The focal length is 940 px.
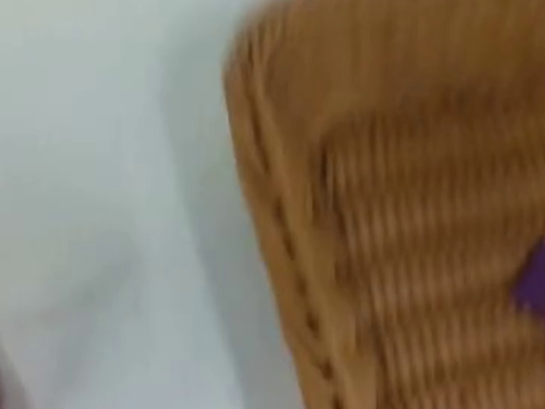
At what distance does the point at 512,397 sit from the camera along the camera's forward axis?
1.169 feet

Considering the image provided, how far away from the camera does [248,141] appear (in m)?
0.295

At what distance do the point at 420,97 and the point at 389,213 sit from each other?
0.048m

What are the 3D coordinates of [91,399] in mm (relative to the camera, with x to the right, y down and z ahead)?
(-66, 71, 340)

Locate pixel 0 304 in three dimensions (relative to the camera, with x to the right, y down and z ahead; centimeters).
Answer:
(-10.1, 3.7, 34.3)

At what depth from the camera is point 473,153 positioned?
0.372 m

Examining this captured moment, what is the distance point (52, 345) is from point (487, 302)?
0.164 m

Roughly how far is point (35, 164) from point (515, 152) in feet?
0.611

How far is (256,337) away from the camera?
1.154ft

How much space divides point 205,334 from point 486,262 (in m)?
0.111

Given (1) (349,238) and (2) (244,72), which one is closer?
(2) (244,72)

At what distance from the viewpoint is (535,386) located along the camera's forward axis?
1.175 ft

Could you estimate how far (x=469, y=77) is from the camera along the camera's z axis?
0.375 m

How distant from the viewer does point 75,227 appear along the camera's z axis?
0.353 metres

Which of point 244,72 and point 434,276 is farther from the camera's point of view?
point 434,276

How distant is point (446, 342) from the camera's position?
1.171 ft

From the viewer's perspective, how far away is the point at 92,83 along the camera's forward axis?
0.365 metres

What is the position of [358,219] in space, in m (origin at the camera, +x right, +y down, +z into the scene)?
(0.033, 0.006, 0.361)

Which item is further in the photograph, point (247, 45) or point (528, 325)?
point (528, 325)

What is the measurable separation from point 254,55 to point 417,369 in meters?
0.135
